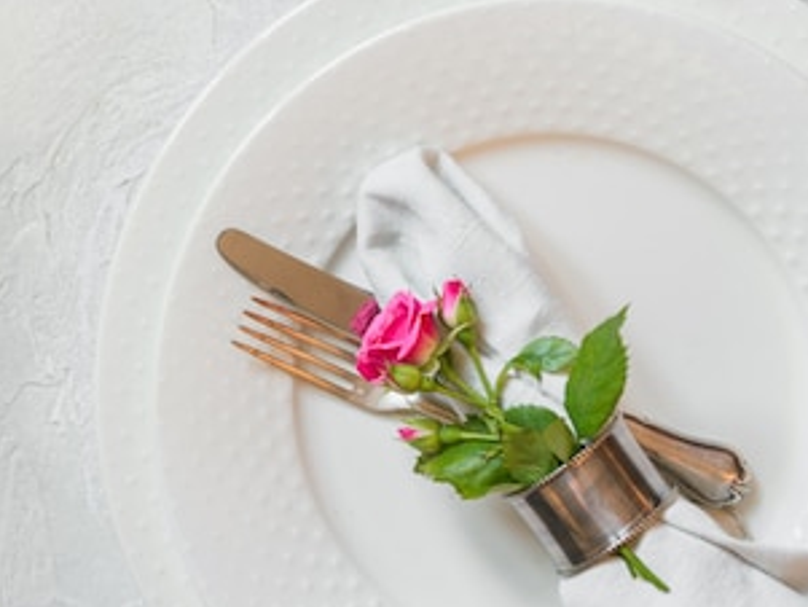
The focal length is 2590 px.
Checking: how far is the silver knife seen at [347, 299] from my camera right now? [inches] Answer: roughly 33.5 inches
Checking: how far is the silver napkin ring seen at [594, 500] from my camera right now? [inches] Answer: roughly 32.3 inches
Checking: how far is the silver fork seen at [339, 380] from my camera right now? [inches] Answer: roughly 33.7 inches
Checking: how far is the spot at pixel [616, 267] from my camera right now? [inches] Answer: roughly 34.0 inches
